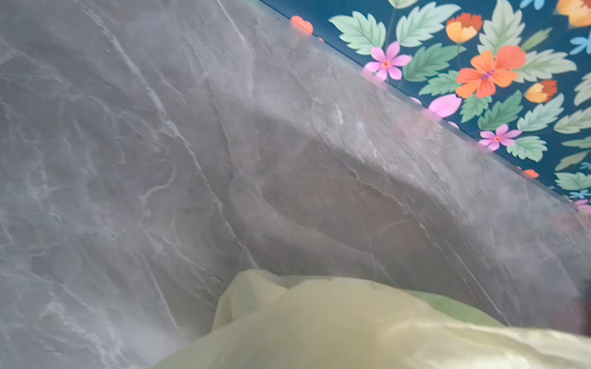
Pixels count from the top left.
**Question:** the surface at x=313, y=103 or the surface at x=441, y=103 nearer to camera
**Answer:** Closer: the surface at x=313, y=103

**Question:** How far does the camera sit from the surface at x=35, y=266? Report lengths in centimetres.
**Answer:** Close to 18.1cm.

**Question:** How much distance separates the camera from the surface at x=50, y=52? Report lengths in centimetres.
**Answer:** That's 23.0cm.

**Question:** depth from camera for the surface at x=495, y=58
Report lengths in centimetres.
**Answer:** Looks like 35.2cm.

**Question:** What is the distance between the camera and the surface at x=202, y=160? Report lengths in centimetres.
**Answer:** Looks like 25.0cm.

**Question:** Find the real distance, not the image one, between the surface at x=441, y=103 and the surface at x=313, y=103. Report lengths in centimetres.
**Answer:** Around 23.8cm.

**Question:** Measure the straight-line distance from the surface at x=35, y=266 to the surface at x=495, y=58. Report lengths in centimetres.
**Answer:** It's about 52.1cm.

